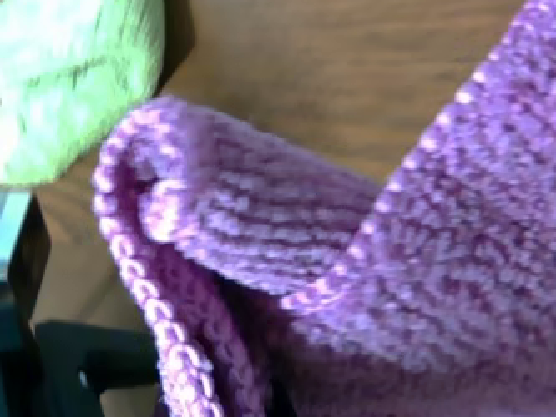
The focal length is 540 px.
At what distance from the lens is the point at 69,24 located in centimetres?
28.2

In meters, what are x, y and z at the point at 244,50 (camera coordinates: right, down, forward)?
(-0.016, -0.073, 0.251)

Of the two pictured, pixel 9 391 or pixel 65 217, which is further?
pixel 65 217

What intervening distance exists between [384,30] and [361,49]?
11 millimetres

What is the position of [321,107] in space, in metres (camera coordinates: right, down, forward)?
(0.017, -0.040, 0.220)

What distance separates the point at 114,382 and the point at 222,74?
0.146m

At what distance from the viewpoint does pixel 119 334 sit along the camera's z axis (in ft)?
0.615

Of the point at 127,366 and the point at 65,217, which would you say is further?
the point at 65,217

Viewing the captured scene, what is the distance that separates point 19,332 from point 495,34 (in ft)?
0.585

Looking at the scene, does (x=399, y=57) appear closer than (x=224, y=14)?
Yes

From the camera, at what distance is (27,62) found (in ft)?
0.966

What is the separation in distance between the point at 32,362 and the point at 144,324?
9.5cm

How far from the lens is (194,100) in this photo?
0.866 ft

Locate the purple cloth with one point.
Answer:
(491,277)

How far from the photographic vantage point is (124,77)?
0.897 feet

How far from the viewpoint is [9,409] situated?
0.140 metres

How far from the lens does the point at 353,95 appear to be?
8.38 inches

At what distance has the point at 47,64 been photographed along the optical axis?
0.943ft
